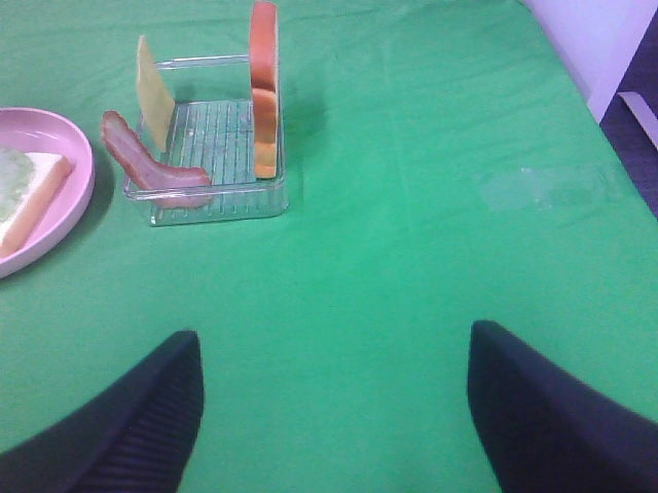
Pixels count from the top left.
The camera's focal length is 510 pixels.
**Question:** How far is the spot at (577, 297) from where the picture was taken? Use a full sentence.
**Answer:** The distance from the camera to the spot at (577, 297) is 401 mm.

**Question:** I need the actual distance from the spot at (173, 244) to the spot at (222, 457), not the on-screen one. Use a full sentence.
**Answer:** As the crow flies, the spot at (173, 244) to the spot at (222, 457) is 184 mm.

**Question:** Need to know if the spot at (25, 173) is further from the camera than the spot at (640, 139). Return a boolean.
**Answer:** false

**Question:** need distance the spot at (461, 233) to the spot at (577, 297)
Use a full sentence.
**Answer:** The vector from the spot at (461, 233) to the spot at (577, 297) has a length of 101 mm.

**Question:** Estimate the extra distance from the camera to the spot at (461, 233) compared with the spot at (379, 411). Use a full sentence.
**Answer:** The range offset of the spot at (461, 233) beyond the spot at (379, 411) is 92 mm.

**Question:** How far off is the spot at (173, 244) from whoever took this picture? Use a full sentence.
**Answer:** The image puts the spot at (173, 244) at a depth of 443 mm.

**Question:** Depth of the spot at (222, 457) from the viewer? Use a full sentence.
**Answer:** The distance from the camera to the spot at (222, 457) is 335 mm.

